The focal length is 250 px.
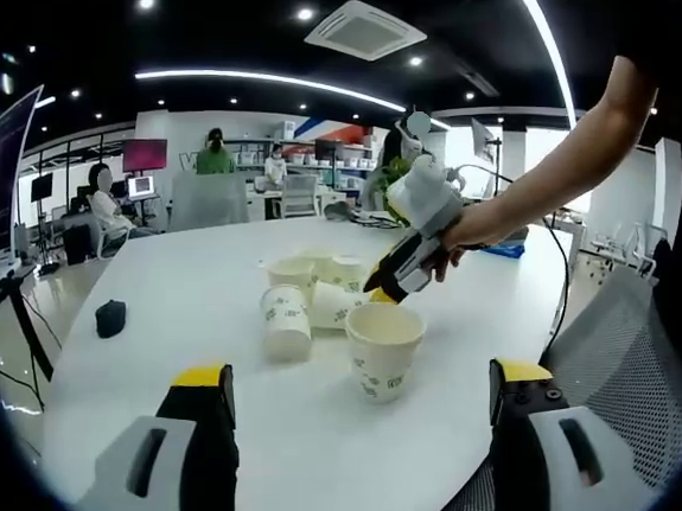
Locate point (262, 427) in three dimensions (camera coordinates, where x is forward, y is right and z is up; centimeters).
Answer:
(19.0, -7.8, -16.3)

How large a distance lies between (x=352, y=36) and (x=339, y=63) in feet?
5.259

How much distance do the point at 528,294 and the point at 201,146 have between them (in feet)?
18.195

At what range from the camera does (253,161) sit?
491.9 cm

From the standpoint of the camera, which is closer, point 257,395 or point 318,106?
point 257,395

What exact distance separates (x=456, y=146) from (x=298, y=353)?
20.305ft

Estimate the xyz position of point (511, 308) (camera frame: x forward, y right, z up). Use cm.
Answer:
(39.6, 32.7, -10.7)

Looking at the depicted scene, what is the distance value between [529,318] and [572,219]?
323.4cm

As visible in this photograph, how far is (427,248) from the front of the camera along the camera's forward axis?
0.265 meters

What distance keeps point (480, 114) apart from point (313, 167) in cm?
404.1

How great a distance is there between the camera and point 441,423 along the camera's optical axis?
19.1cm

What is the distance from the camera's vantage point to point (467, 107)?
4.415 meters

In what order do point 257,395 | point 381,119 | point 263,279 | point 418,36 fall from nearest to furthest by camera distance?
point 257,395
point 263,279
point 418,36
point 381,119

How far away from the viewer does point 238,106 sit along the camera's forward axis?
14.255 ft

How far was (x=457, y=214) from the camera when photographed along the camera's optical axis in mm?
254

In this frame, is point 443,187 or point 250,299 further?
point 250,299

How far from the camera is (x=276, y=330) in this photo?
0.270 metres

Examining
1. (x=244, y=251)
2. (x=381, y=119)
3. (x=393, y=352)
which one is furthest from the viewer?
(x=381, y=119)

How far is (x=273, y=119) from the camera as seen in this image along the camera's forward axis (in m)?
5.032

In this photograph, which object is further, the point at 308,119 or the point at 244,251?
the point at 308,119

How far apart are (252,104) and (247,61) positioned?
5.689 feet

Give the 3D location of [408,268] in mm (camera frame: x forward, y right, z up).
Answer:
(277, 76, -15)

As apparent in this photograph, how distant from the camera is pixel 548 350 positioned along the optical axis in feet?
0.846
